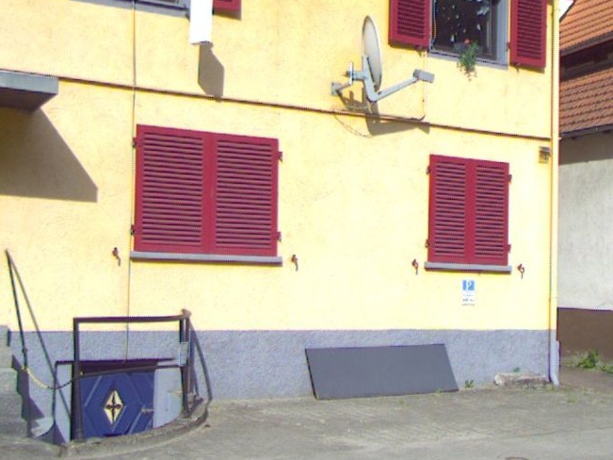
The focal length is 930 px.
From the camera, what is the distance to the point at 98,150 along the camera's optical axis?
942cm

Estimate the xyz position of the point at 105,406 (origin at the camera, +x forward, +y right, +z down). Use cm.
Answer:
(959, -210, 177)

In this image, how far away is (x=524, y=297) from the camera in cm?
1207

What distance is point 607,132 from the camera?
15.1 meters

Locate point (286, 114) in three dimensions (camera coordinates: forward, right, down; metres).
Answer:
(10.48, -0.22, -1.24)

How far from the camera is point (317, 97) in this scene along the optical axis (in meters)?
10.7

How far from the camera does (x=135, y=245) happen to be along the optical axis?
9.53 metres

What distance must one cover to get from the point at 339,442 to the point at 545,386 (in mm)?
4570

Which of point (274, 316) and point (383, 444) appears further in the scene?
point (274, 316)

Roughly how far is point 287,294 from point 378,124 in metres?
2.28

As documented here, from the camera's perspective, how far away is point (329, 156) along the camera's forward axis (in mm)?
10711

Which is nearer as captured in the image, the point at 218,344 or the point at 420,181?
the point at 218,344

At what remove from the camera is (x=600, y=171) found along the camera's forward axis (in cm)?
1517

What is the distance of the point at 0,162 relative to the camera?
29.4 ft

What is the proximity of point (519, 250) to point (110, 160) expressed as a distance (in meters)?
5.49

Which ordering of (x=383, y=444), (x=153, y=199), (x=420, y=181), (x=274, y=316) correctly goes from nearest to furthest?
1. (x=383, y=444)
2. (x=153, y=199)
3. (x=274, y=316)
4. (x=420, y=181)

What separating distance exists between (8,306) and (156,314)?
1.51 meters

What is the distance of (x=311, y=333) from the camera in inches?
414

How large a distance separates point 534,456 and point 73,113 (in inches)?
214

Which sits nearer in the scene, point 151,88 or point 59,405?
point 59,405

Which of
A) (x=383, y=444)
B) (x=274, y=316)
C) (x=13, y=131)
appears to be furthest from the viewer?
(x=274, y=316)

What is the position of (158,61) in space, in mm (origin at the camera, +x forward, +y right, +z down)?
(9843, -1554, -1696)

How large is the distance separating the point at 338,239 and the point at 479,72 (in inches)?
117
